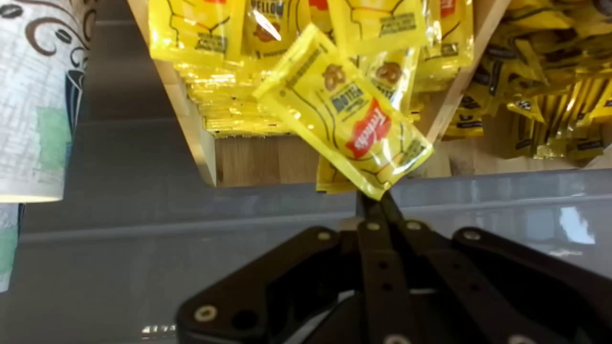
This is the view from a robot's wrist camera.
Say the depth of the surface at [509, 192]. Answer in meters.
0.366
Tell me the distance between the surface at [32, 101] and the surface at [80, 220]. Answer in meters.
0.213
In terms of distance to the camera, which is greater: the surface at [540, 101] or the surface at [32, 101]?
surface at [540, 101]
